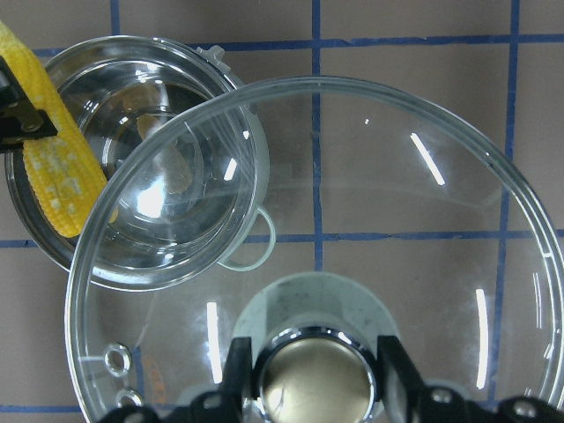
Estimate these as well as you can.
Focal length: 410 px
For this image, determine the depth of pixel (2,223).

around 53.2 centimeters

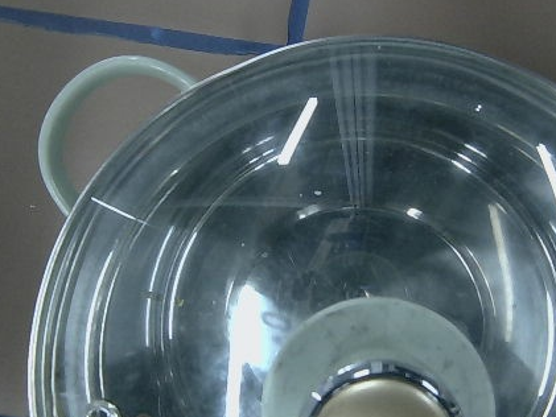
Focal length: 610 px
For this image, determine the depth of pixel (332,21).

around 34.7 centimeters

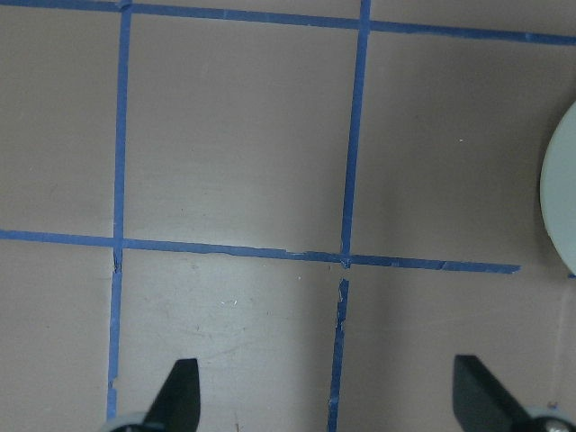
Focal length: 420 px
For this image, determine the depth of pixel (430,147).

around 43.1 centimeters

